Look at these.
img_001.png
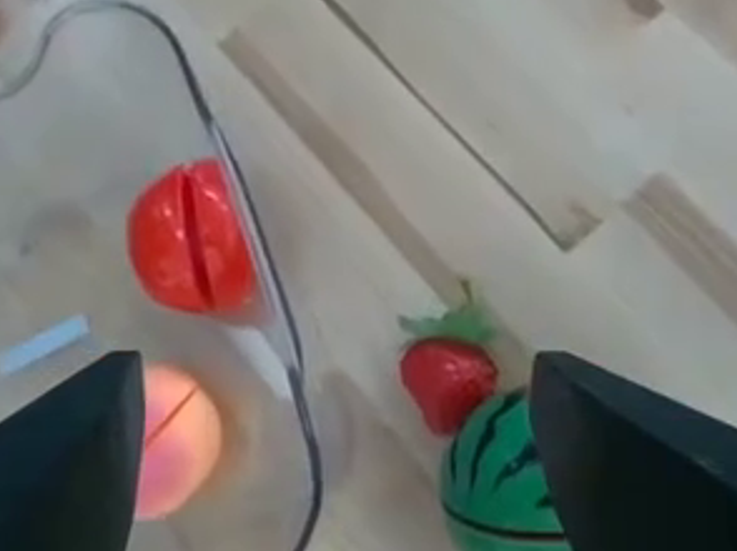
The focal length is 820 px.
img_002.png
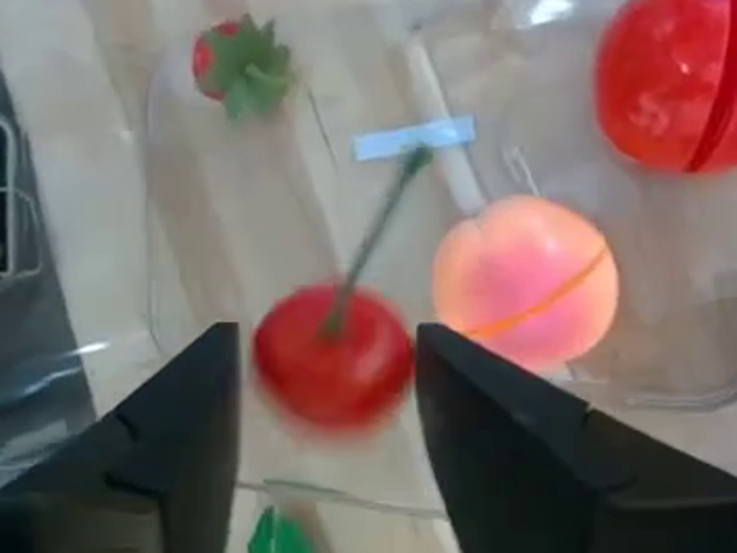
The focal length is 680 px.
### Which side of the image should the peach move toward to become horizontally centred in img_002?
left

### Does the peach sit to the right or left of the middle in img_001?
left

